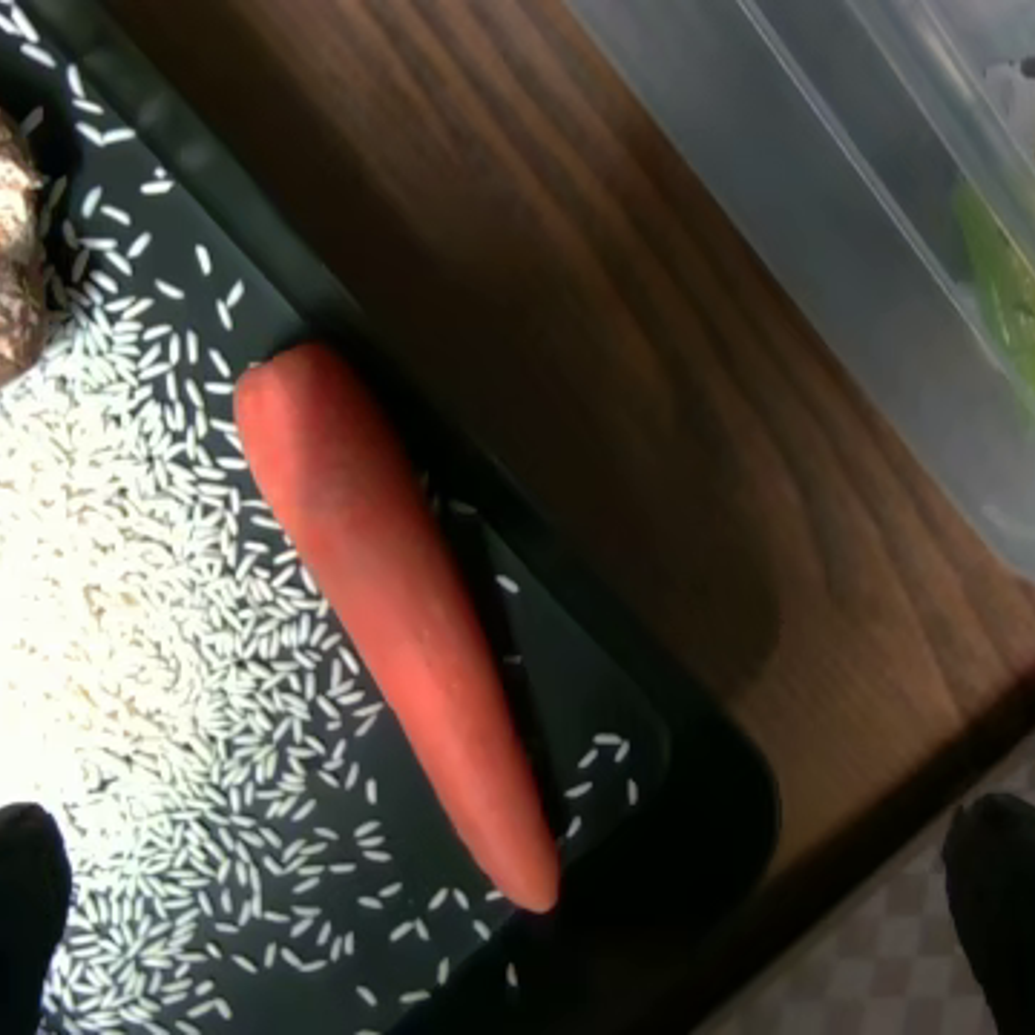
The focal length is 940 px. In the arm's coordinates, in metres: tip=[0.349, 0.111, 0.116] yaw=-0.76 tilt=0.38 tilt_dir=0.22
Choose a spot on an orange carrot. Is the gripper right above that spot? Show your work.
Orange carrot: pixel (326, 461)
Spot straight below the gripper: (402, 614)
Gap right in the picture ~ -0.015 m
Gap up in the picture ~ 0.031 m
Picture right, in the arm's axes = (cos(yaw), sin(yaw)) = (cos(-0.76), sin(-0.76)) = (0.725, -0.689)
Picture up, in the arm's axes = (-sin(yaw), cos(yaw)) = (0.689, 0.725)
Move = gap right * picture right + gap up * picture up = -0.015 * (0.725, -0.689) + 0.031 * (0.689, 0.725) = (0.010, 0.033) m
Target = tip + move = (0.349, 0.111) + (0.010, 0.033) = (0.359, 0.144) m
Length of the move = sqrt(0.010**2 + 0.033**2) = 0.034 m
Lined up (within 0.02 m)? 0.034 >= 0.02, so no
